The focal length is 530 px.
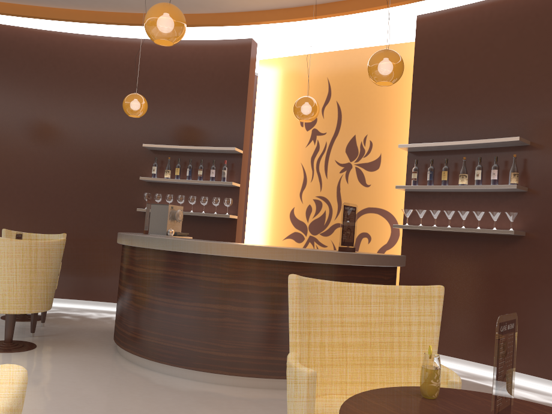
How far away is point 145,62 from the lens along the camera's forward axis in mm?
7430

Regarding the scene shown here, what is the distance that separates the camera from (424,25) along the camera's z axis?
5990 mm

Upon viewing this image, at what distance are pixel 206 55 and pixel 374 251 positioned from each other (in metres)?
3.48

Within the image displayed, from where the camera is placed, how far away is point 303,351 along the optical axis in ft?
7.89

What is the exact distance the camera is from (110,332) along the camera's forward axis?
5.77m

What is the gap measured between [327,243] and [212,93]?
2.57 meters

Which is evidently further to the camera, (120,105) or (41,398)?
(120,105)

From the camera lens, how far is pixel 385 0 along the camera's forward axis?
19.6 ft

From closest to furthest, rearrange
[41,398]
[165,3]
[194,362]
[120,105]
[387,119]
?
[41,398] < [165,3] < [194,362] < [387,119] < [120,105]

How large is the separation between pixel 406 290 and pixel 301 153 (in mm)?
5069

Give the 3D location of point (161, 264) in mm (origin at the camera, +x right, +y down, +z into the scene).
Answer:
(-942, 477, 4366)

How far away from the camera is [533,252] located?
4998 millimetres

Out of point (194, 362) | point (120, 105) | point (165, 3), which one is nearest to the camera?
point (165, 3)

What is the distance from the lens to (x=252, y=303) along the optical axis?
4.11m

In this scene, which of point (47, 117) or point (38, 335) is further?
point (47, 117)

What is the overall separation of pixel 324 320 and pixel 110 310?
5367mm

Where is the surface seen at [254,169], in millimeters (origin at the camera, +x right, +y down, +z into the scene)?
(-315, -554, 7857)

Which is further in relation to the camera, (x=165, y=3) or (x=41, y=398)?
(x=165, y=3)

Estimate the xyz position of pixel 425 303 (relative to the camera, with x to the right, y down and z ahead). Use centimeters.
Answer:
(70, 45, 249)

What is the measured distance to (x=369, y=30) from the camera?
6.77 m

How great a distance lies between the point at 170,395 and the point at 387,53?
122 inches

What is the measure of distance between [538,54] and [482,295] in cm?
238

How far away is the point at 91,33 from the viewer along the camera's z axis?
24.9 feet
